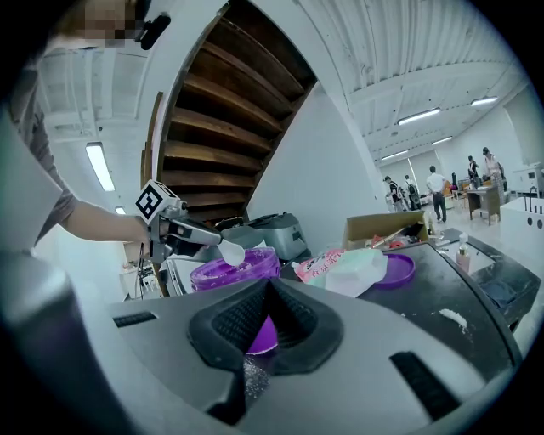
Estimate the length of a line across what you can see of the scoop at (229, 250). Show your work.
Physical size ≈ 6.1 cm
Opposite edges: (221, 242), (242, 262)
Apparent size = √((242 - 221)² + (262 - 242)²) = 29 px
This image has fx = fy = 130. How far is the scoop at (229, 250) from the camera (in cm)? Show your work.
Depth = focal length · physical size / apparent size = 130 · 6.1 / 29 = 27.3 cm
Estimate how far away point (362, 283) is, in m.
0.231
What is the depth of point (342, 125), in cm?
109.8
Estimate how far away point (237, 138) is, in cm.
112.7
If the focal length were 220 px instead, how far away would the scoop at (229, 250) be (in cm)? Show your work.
Depth = focal length · physical size / apparent size = 220 · 6.1 / 29 = 46.3 cm
